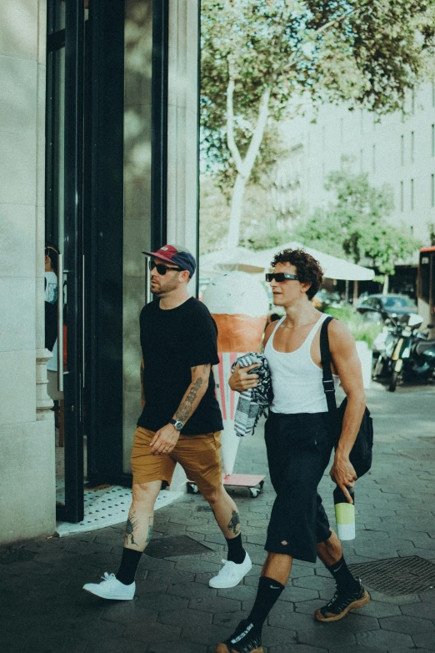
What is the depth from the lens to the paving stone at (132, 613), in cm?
397.5
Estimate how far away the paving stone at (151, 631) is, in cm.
373.8
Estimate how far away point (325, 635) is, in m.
3.722
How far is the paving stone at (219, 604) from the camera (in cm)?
412.1
